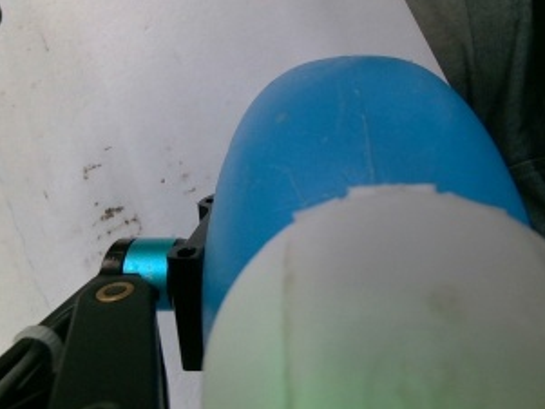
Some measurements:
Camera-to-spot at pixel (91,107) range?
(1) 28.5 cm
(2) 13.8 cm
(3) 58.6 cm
(1) 28.5 cm
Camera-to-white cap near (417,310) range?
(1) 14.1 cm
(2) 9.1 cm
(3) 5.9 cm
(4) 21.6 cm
(3) 5.9 cm
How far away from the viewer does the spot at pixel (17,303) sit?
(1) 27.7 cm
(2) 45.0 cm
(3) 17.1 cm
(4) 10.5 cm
(1) 27.7 cm
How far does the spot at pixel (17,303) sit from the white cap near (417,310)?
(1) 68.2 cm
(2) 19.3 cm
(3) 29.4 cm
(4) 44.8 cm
(3) 29.4 cm
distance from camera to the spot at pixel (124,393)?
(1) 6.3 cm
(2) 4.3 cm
(1) 6.3 cm
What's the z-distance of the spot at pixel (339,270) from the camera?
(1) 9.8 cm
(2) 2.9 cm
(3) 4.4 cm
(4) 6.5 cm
(4) 6.5 cm
